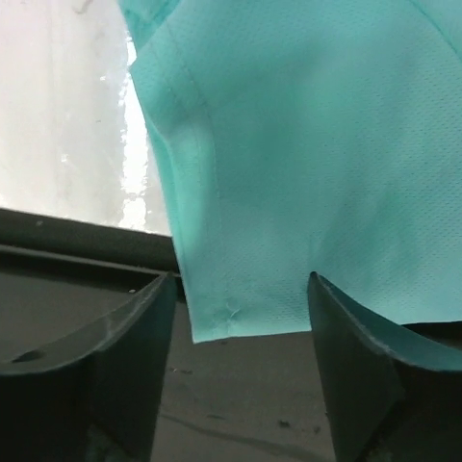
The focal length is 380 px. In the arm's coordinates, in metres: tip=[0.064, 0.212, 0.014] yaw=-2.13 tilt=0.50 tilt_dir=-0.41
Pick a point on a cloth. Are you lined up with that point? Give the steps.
Cloth: pixel (364, 143)
Spot straight below the gripper: (240, 284)
Gap right in the image ≈ 0.042 m
Gap up in the image ≈ 0.055 m
Image right, in the arm's axes = (cos(yaw), sin(yaw)) = (cos(-2.13), sin(-2.13)) = (-0.531, -0.848)
Image up, in the arm's axes = (-sin(yaw), cos(yaw)) = (0.848, -0.531)
Move = gap right × image right + gap up × image up = 0.042 × (-0.531, -0.848) + 0.055 × (0.848, -0.531) = (0.024, -0.065) m
New position = tip + move = (0.064, 0.212) + (0.024, -0.065) = (0.088, 0.147) m
Distance to move = √(0.024² + (-0.065)²) = 0.069 m
Lined up (within 0.02 m)? 0.069 ≥ 0.02, so no
